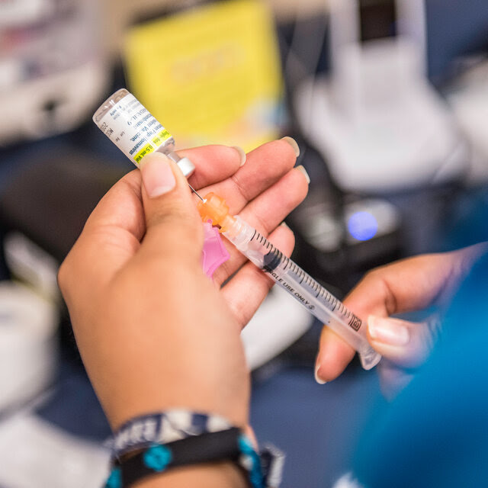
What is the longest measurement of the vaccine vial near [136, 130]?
Measured end to end, the vaccine vial near [136, 130] is approximately 40 mm.
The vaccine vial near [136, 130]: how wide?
The vaccine vial near [136, 130] is roughly 16 mm across.
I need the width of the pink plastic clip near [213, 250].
A grasp on the pink plastic clip near [213, 250] requires a jaw opening of about 9 mm.
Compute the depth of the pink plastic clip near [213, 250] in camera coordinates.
From the viewpoint of this photo, the pink plastic clip near [213, 250] is 310 mm away.
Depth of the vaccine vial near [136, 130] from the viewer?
The camera is separated from the vaccine vial near [136, 130] by 288 mm.
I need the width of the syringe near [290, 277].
Side to side, the width of the syringe near [290, 277] is about 11 mm.
